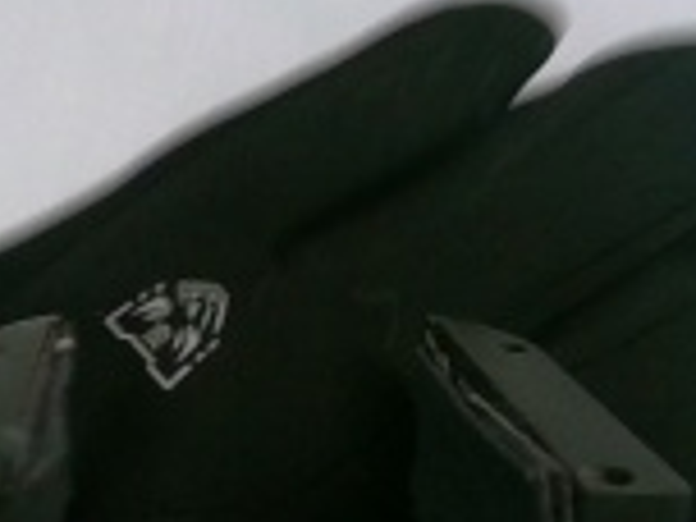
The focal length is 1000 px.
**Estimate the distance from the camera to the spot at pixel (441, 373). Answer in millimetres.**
103 mm

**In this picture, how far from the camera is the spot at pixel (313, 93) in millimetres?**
153 mm

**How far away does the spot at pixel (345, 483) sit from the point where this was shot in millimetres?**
121 mm

